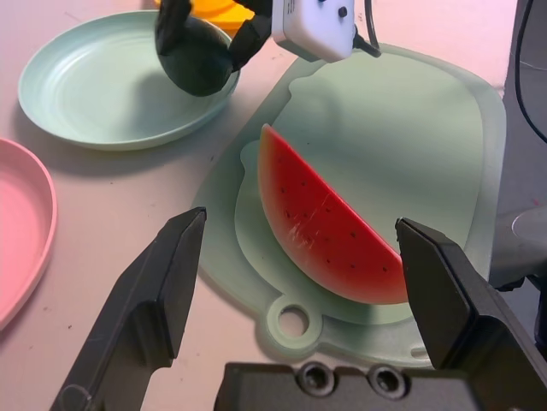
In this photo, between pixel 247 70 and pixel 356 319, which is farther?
pixel 247 70

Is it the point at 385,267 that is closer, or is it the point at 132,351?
the point at 132,351

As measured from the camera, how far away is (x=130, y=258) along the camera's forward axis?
0.22 m

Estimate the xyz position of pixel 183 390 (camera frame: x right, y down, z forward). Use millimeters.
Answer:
(-47, 97, 176)

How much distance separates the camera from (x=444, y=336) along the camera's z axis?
0.09 meters

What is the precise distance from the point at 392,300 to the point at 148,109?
0.809ft

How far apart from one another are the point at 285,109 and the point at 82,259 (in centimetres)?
19.6

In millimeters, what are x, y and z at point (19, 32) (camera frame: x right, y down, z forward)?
(-280, -193, 370)

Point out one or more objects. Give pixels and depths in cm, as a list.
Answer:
- avocado [198,62]: 26.4 cm

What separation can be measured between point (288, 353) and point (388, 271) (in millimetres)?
72

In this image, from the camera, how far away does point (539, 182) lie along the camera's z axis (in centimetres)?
128.0

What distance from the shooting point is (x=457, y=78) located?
1.062 ft

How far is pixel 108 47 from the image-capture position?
0.33m

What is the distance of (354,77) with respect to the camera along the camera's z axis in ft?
1.05

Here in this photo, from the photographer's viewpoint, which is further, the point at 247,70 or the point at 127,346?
the point at 247,70

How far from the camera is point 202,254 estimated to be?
21.8 cm

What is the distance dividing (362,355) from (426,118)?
208 mm

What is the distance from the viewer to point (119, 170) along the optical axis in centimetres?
25.8
